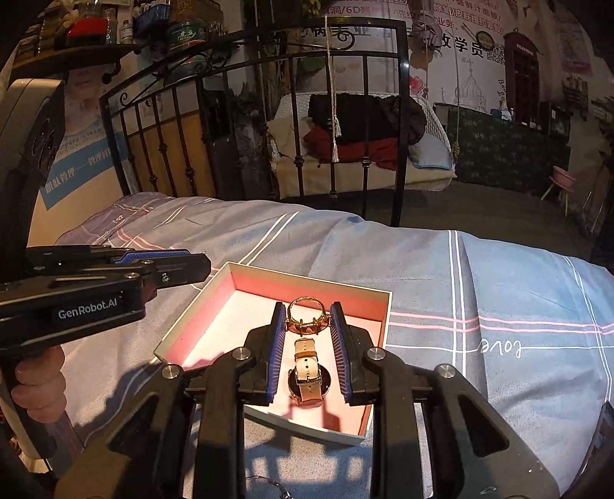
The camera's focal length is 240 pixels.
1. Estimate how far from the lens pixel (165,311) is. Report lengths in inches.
10.6 in
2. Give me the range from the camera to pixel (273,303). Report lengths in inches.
11.3 in
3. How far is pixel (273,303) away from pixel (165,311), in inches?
5.8 in
